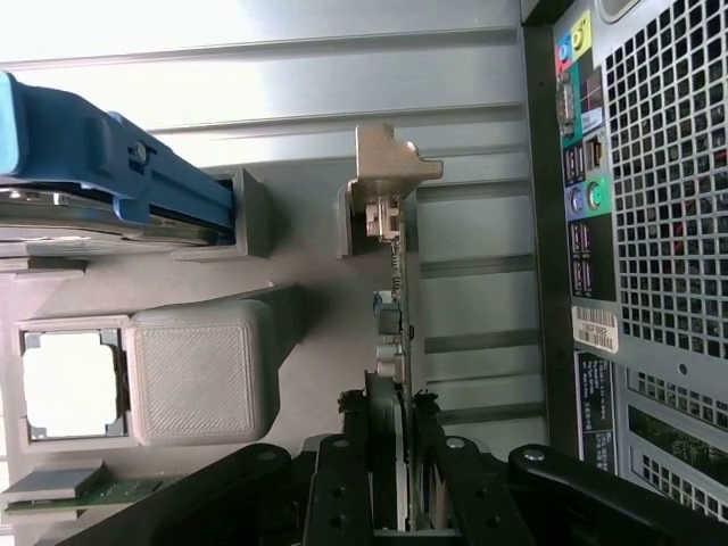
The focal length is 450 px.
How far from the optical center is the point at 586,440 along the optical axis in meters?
0.224

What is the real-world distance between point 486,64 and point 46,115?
0.214 m

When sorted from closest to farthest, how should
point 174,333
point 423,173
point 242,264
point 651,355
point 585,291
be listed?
point 174,333, point 423,173, point 651,355, point 585,291, point 242,264

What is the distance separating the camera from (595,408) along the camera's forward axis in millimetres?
222

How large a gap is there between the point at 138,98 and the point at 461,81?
0.168 m

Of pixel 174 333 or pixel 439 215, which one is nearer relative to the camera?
pixel 174 333

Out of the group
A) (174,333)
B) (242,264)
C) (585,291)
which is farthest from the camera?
(242,264)

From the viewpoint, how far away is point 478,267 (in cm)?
23.5

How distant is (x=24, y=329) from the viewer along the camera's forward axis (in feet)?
0.710

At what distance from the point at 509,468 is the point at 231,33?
0.236m

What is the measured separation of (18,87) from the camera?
2.71 inches

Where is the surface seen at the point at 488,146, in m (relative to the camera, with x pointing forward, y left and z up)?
(0.233, -0.066, 0.069)

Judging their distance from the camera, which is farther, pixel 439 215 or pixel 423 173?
pixel 439 215

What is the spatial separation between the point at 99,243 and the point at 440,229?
0.509 feet

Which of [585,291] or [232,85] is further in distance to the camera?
[232,85]

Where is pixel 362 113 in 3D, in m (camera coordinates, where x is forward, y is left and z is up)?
(0.232, 0.000, 0.086)

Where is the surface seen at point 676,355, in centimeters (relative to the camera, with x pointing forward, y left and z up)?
(15.1, -10.7, -2.6)

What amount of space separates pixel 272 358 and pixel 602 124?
0.166 metres

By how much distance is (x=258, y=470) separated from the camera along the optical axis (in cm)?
9.2

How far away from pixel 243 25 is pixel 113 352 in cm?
17.7

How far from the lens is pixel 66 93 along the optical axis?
0.253ft

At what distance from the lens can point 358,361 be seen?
0.230 metres

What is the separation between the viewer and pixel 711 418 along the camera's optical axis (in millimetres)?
165
